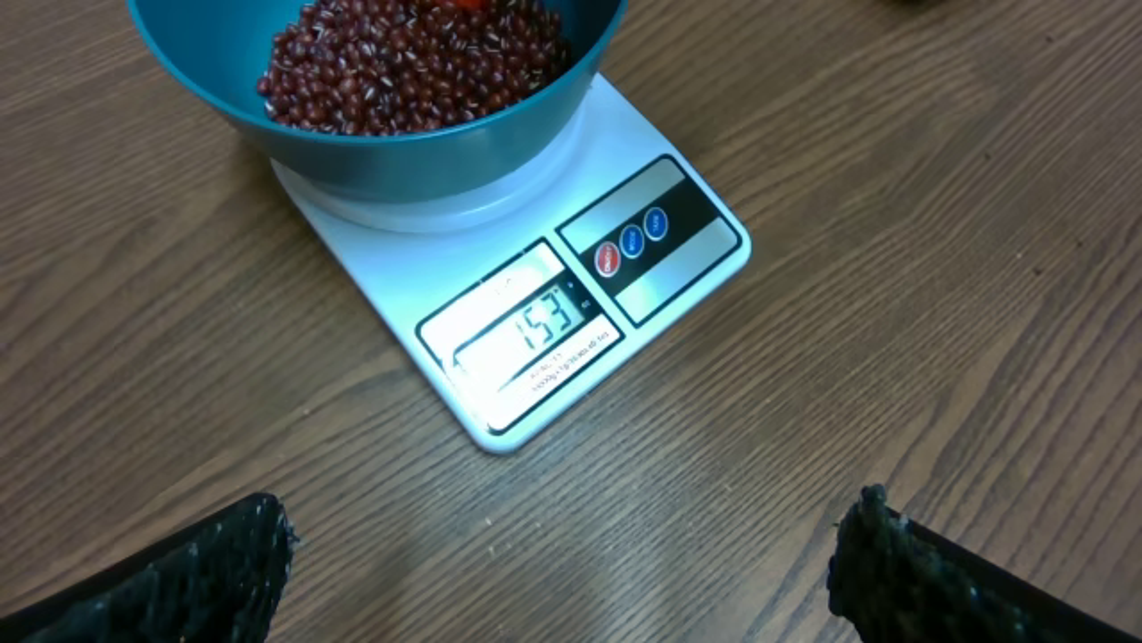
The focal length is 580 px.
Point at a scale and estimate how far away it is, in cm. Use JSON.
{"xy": [525, 277], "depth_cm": 24.2}
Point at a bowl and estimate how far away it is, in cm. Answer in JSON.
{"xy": [207, 36], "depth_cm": 20.8}
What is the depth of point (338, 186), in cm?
20.6
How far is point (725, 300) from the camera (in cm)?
26.7
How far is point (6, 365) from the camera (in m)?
0.235
